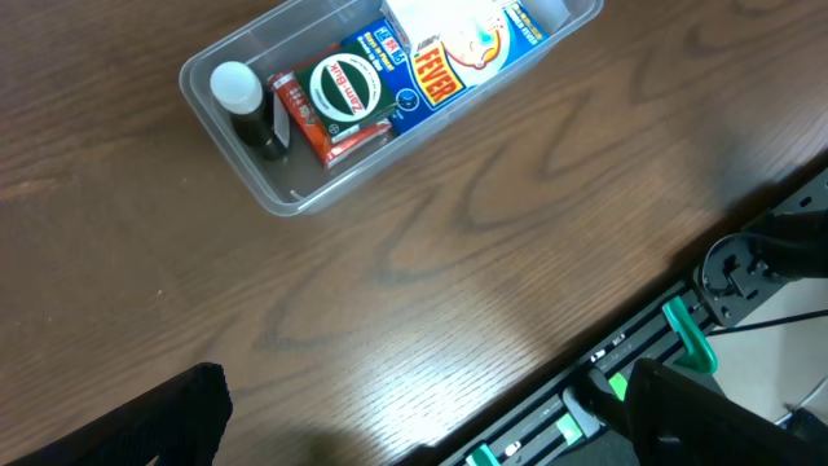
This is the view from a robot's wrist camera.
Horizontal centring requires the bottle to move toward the right.
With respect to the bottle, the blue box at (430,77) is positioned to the right in the frame.
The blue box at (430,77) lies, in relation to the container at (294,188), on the right side of it in the image.
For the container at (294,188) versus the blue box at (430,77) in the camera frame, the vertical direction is down.
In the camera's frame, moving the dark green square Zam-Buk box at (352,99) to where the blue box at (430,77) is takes 0.064 m to the right, 0.034 m up and 0.045 m forward.
